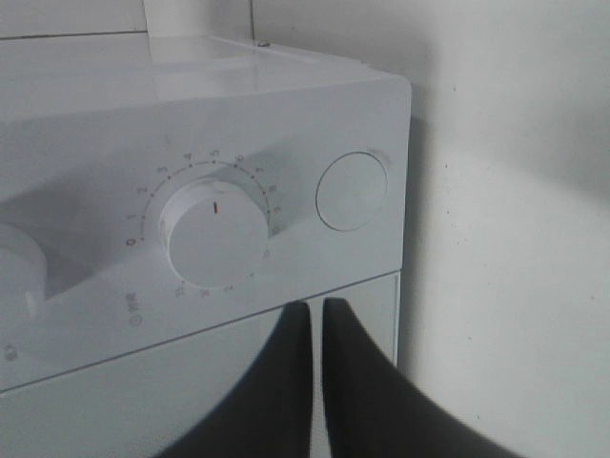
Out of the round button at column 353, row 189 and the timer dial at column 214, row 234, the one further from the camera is the round button.
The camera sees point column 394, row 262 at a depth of 23.1 cm.
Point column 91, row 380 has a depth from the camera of 18.2 cm.
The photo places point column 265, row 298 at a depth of 20.5 cm.
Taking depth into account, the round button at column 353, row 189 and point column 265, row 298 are 6.0 cm apart.
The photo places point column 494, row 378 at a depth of 20.0 cm.
